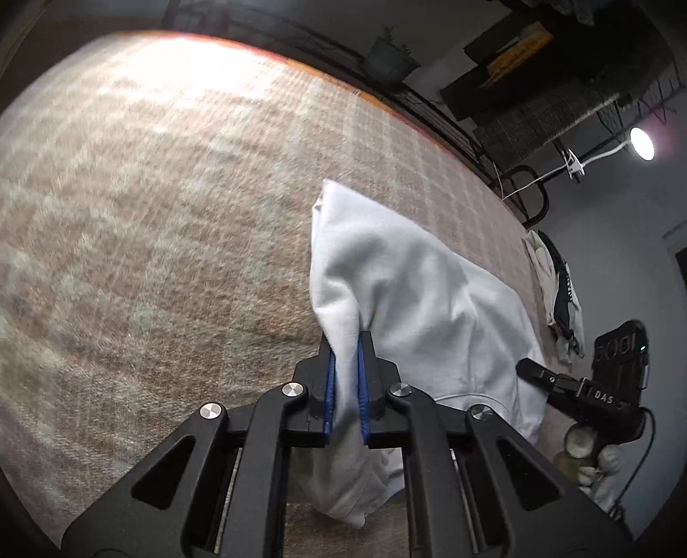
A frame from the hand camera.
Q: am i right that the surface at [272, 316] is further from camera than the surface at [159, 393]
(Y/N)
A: Y
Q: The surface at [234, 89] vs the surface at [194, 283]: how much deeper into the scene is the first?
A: Approx. 7.1 centimeters
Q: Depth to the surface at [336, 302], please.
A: Approx. 13.6 centimeters
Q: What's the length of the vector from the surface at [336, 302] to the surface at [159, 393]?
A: Approx. 10.3 centimeters
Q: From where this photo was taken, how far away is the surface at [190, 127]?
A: Approx. 15.5 centimeters
